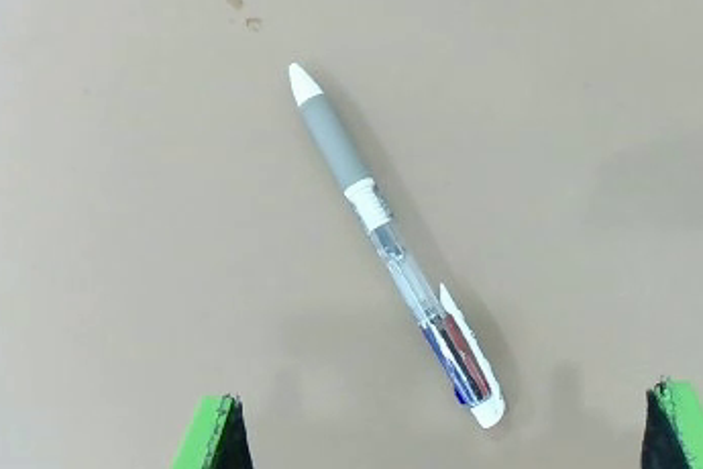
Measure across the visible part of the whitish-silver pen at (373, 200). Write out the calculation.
Real size ~ 13.9 cm
Edge pixels: (297, 63), (496, 422)
Size in pixels = sqrt((496 - 297)**2 + (422 - 63)**2) = 410 px
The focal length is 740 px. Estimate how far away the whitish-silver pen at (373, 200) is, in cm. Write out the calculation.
Distance = focal length * real size / size in pixels = 740 * 13.9 / 410 = 25.1 cm
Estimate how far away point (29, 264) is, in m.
0.27
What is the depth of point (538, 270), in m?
0.24
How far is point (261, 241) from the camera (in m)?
0.26
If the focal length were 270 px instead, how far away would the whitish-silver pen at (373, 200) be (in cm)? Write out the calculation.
Distance = focal length * real size / size in pixels = 270 * 13.9 / 410 = 9.2 cm
